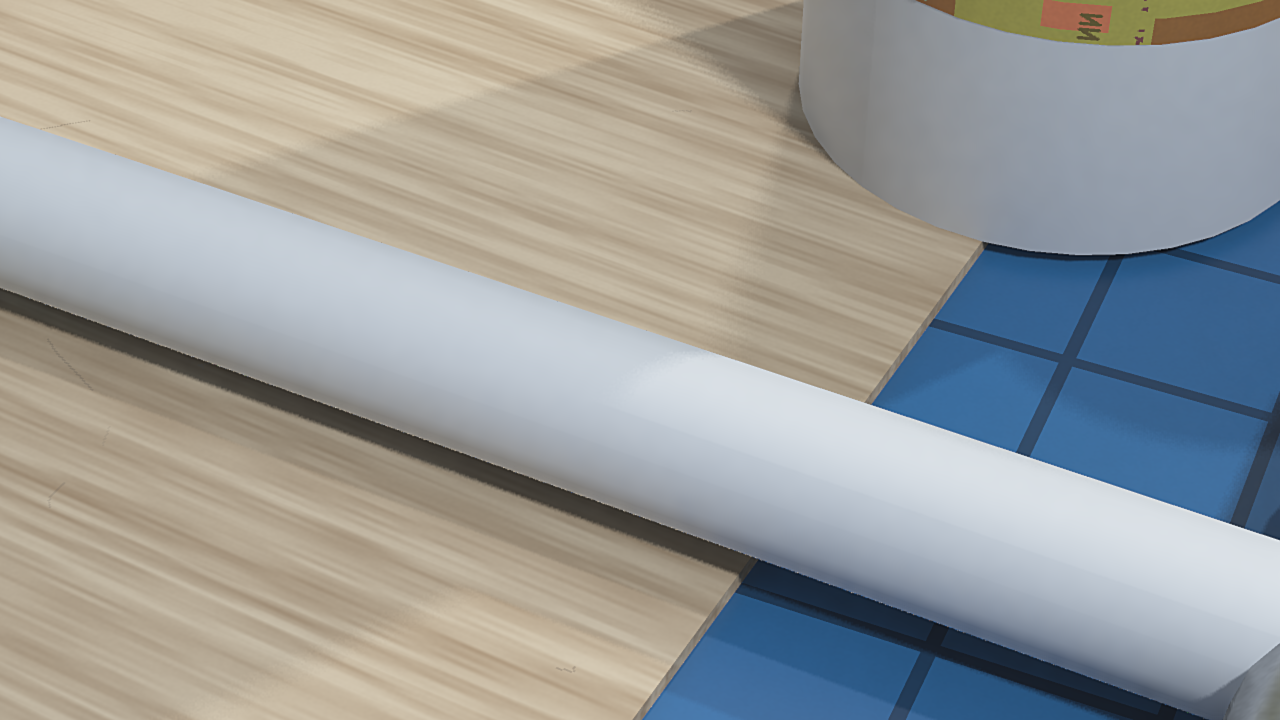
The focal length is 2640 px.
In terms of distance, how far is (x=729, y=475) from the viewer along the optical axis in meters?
0.350

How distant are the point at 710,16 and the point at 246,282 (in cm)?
12.4

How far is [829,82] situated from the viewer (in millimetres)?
428

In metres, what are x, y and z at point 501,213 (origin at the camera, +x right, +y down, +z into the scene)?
(-0.022, -0.024, 0.424)

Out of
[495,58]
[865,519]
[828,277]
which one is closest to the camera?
[865,519]

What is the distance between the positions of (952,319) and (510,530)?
0.083 m

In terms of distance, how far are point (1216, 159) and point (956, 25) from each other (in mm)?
48

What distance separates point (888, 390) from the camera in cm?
39.7

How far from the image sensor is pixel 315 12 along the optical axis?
466 millimetres

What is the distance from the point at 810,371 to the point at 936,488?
0.188 ft

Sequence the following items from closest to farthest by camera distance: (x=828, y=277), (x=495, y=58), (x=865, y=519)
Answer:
(x=865, y=519) < (x=828, y=277) < (x=495, y=58)

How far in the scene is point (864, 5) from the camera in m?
0.410

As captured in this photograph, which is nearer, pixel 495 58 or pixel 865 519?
pixel 865 519

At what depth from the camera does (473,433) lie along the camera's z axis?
1.199 ft

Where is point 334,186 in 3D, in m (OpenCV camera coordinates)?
(-0.050, -0.028, 0.429)

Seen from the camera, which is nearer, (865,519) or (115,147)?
(865,519)

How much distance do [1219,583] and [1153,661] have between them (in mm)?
13

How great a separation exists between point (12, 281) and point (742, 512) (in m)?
0.120

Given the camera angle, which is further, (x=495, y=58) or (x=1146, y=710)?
(x=495, y=58)

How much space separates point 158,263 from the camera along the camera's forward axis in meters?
0.380

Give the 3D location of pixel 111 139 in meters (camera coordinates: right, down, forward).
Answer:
(-0.088, -0.037, 0.437)

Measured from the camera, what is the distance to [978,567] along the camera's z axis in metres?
0.339

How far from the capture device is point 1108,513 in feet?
1.108
